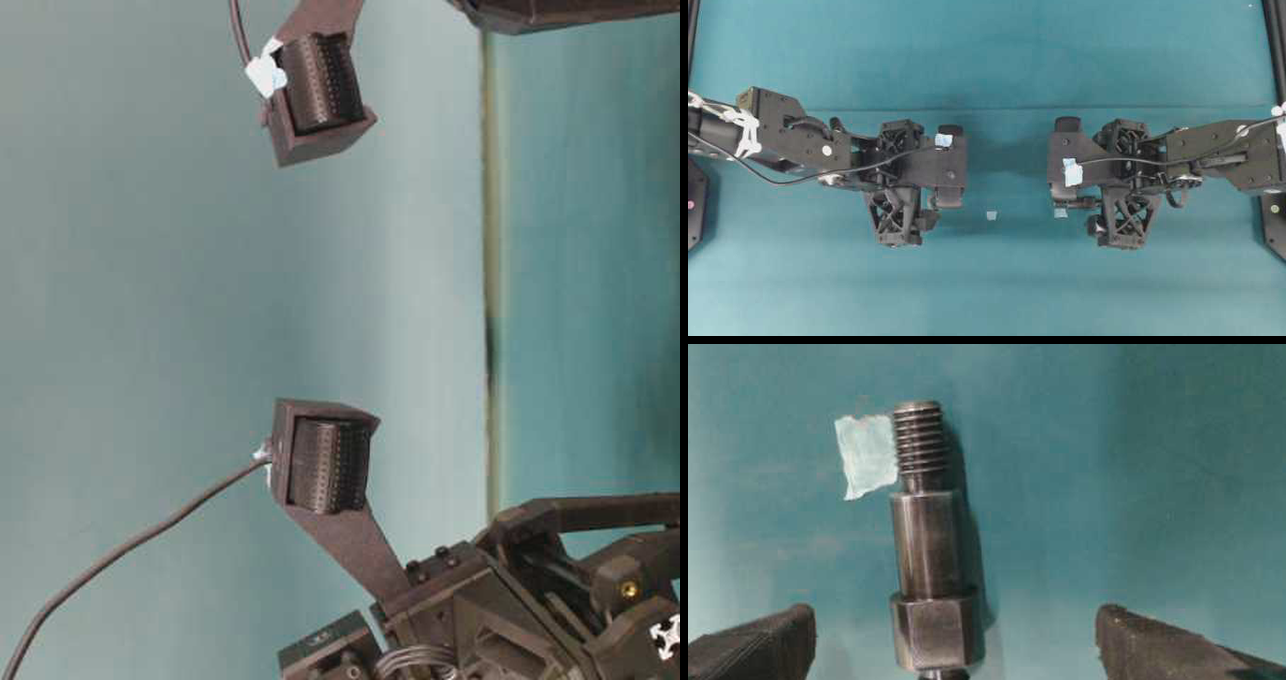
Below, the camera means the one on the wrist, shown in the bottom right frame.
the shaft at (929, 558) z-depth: 17 cm.
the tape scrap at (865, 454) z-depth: 17 cm.
